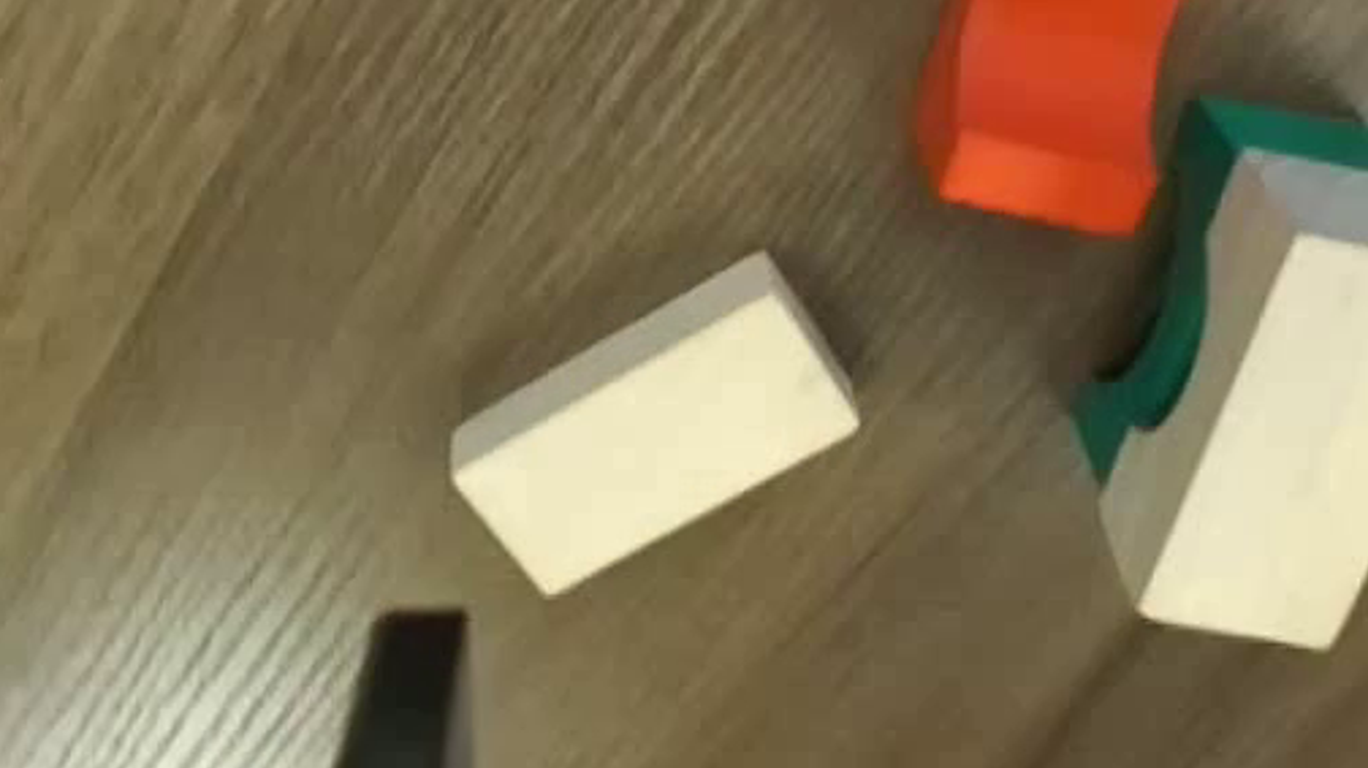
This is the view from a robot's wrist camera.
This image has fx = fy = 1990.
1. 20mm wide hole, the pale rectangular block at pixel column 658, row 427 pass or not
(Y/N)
N
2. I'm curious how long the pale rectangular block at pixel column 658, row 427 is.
62mm
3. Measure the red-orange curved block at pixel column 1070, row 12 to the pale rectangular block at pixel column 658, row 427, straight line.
88mm
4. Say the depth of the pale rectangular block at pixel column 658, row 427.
312mm
